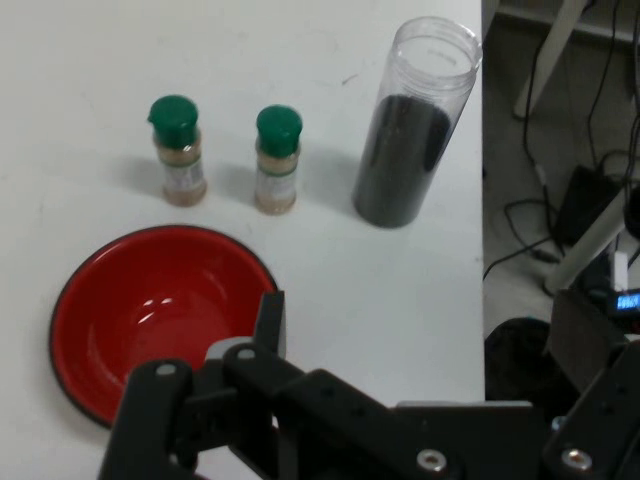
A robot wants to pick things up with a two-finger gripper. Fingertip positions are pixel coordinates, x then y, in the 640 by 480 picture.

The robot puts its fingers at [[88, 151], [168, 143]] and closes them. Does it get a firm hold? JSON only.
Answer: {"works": false, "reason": "finger_hits_object"}

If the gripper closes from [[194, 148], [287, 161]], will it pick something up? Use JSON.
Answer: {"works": false, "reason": "finger_hits_object"}

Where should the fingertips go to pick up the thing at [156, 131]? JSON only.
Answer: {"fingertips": [[137, 143], [214, 134]]}

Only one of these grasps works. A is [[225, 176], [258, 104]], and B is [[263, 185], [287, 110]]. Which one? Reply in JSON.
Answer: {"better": "B", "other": "slips"}

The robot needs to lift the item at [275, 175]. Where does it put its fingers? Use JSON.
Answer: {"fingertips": [[242, 144], [313, 149]]}

